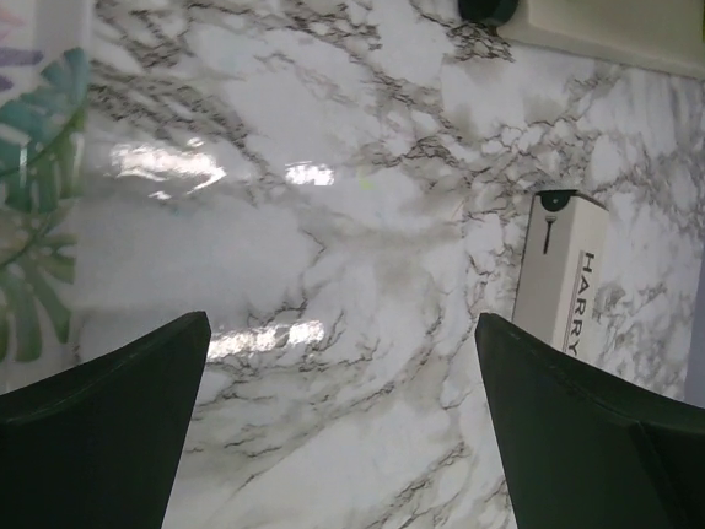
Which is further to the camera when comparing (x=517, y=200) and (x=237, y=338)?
(x=517, y=200)

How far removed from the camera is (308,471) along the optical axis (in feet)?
0.78

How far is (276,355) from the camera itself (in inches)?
8.57

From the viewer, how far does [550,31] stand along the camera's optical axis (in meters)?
0.29

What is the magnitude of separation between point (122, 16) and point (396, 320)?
186mm

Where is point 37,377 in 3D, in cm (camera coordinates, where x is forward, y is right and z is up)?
(14.5, -9.5, -3.4)

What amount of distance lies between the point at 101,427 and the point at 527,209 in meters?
0.32

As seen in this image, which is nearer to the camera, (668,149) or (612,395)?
(612,395)

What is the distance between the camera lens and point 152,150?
17.2 centimetres

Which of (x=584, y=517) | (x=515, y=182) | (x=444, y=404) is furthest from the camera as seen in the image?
(x=515, y=182)

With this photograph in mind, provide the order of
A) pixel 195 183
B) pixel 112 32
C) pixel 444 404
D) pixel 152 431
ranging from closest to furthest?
1. pixel 152 431
2. pixel 112 32
3. pixel 195 183
4. pixel 444 404

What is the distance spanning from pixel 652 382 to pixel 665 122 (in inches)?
12.58

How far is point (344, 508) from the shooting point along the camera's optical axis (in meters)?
0.26

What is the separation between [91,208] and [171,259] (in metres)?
0.03

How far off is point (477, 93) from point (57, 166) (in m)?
0.23

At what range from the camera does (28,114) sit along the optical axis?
0.14 meters

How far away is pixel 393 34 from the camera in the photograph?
0.791ft

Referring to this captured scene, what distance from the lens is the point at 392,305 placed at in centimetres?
26.4

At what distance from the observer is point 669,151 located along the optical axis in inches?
21.22

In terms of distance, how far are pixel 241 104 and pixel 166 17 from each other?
0.04m

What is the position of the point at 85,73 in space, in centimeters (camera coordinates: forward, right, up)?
(13.7, -7.6, 5.5)

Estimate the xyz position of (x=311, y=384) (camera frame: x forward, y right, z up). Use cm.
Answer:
(23.3, -2.0, -5.8)

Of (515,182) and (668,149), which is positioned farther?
(668,149)
